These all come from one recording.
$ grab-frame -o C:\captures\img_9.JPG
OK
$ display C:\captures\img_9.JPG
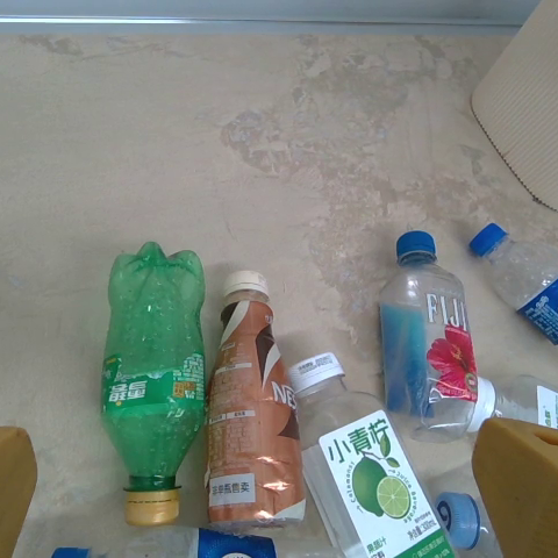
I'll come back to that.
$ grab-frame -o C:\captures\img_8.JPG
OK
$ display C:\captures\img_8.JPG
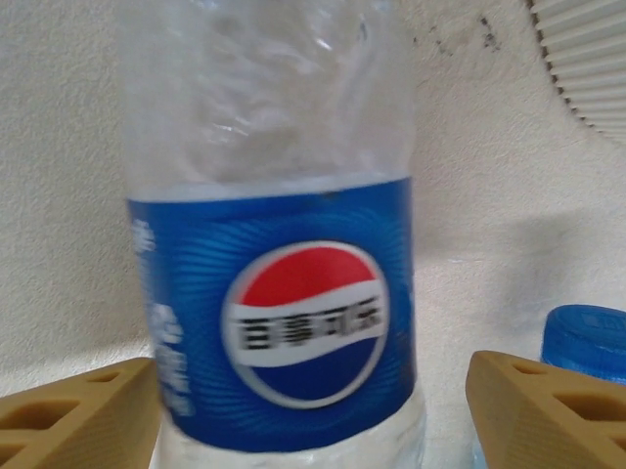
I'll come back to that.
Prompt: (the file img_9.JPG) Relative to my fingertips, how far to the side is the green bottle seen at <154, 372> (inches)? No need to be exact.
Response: Left: 2 inches

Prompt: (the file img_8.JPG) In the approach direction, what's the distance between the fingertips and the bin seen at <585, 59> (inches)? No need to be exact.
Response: 2 inches

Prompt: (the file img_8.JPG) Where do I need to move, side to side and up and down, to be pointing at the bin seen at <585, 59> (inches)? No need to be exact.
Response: Right: 3 inches, then up: 3 inches

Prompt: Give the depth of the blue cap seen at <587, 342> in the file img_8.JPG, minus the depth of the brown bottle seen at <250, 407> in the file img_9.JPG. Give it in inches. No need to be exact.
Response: -6 inches

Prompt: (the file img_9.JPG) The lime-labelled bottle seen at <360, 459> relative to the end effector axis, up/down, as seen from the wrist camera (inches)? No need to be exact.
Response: Down: 6 inches

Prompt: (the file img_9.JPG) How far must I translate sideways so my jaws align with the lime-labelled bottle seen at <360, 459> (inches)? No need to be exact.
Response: Right: 3 inches

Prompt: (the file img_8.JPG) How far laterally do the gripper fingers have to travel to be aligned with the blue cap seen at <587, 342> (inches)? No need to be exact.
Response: Right: 3 inches

